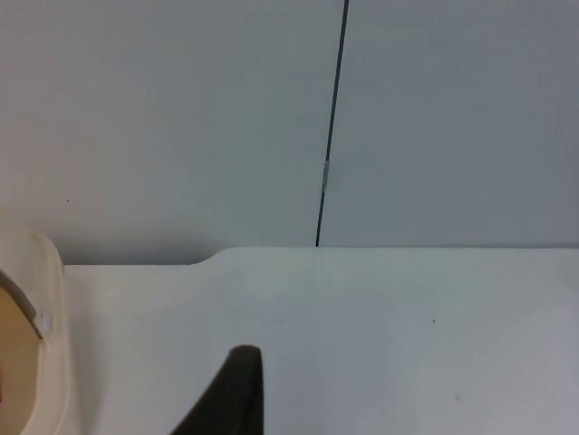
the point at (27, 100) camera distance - 541 mm
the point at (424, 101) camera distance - 559 mm
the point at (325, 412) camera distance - 555 mm
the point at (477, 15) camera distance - 496 mm
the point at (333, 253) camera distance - 705 mm
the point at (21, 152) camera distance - 586 mm
